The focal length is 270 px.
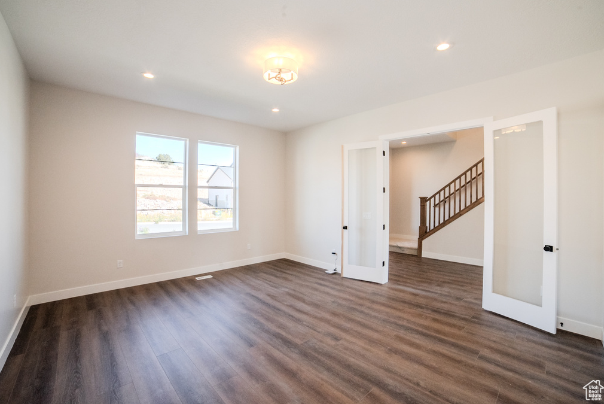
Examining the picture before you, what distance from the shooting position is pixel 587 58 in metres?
2.78

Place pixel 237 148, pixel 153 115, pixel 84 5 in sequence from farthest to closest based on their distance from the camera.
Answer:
pixel 237 148
pixel 153 115
pixel 84 5

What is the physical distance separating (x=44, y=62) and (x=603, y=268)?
6.40 m

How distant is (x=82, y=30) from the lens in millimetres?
2484

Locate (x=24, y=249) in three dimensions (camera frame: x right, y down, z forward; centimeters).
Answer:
(-339, 58, 330)

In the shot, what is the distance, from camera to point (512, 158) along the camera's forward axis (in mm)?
3247

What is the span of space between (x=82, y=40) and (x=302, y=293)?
12.8ft

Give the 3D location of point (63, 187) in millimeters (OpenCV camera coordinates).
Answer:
(-3344, -210, 3784)

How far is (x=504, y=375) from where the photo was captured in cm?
214

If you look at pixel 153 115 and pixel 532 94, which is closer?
pixel 532 94

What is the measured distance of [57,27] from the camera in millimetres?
2442

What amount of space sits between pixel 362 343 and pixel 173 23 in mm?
3434

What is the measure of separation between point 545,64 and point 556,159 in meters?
1.10

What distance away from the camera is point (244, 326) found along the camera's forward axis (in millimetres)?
2988

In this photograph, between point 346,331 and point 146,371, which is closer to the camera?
point 146,371

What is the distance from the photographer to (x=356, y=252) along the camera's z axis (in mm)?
4854

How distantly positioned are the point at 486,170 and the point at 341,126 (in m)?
2.61

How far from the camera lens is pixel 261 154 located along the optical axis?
5974mm

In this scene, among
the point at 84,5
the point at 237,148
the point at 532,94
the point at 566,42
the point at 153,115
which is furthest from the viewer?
the point at 237,148

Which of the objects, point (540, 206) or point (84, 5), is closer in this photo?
point (84, 5)

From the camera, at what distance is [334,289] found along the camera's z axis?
419 cm

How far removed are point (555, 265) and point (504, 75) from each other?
7.43 feet

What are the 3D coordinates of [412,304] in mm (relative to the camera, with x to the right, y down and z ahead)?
(1490, 1379, 3614)
